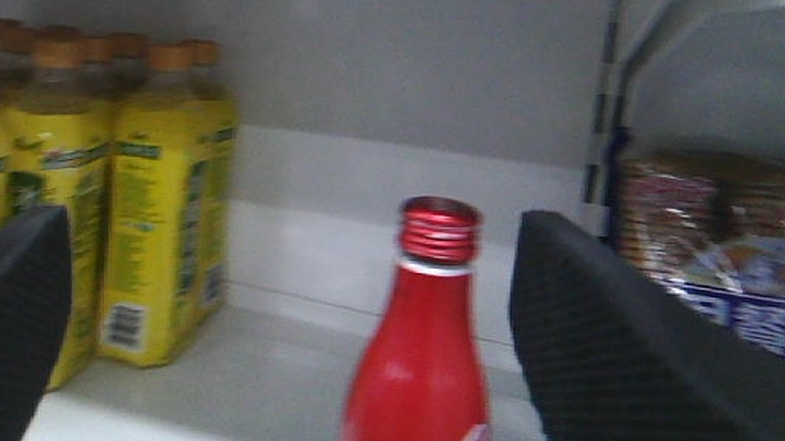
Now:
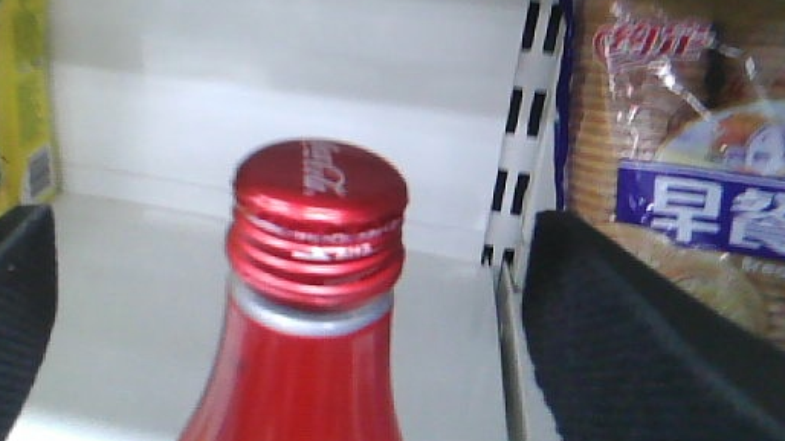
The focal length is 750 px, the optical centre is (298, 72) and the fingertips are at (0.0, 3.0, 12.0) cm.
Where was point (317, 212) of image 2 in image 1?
[439, 217]
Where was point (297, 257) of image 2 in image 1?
[430, 237]
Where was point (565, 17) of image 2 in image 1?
[611, 175]
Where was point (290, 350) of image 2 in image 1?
[424, 280]
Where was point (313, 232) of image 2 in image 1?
[438, 225]
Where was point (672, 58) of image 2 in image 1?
[686, 204]
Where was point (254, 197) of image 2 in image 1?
[412, 211]
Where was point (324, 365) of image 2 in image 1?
[439, 291]
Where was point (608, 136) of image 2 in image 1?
[641, 261]
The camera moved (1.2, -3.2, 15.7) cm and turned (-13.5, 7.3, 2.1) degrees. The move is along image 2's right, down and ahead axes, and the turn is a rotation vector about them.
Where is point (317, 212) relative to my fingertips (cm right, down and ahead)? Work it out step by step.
In image 1: (439, 217)
Lens distortion: small
With the camera's turn undone = (439, 217) rotated by (13.5, -7.3, -2.1) degrees = (342, 34)
Shift in y = 34 - 212 = -178 px
Pixels from centre = 34 - 72 = -38 px
Depth = (focal length * move down - pixels from centre * move ahead) / shift = (750 * (-3.2) - (-38) * 15.7) / (-178) = (-2400 - (-596.6)) / (-178) = -1803.4 / (-178) = 10.1 cm
Right of the camera = (x - centre x) * depth / focal length = (317 - 298) * 10.1 / 750 = 0.3 cm
Down from the camera = (y - centre y) * depth / focal length = (212 - 72) * 10.1 / 750 = 1.9 cm
Offset = (right, down, depth) - fingertips = (0.3, 1.9, 10.1) - (0.0, 3.0, 12.0) = (0.3, -1.1, -1.9) cm
If I closed now, would that point be between the fingertips? maybe
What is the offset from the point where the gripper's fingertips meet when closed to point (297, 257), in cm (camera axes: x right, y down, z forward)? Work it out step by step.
In image 1: (430, 237)
Lens distortion: small
With the camera's turn undone = (430, 237) rotated by (13.5, -7.3, -2.1) degrees = (333, 53)
Shift in y = 53 - 257 = -204 px
Pixels from centre = 53 - 72 = -19 px
Depth = (focal length * move down - pixels from centre * move ahead) / shift = (750 * (-3.2) - (-19) * 15.7) / (-204) = (-2400 - (-298.3)) / (-204) = -2101.7 / (-204) = 10.3 cm
Right of the camera = (x - centre x) * depth / focal length = (297 - 298) * 10.3 / 750 = 0.0 cm
Down from the camera = (y - centre y) * depth / focal length = (257 - 72) * 10.3 / 750 = 2.5 cm
Offset = (right, down, depth) - fingertips = (0.0, 2.5, 10.3) - (0.0, 3.0, 12.0) = (0.0, -0.5, -1.7) cm
If I closed now, would that point be between the fingertips? maybe
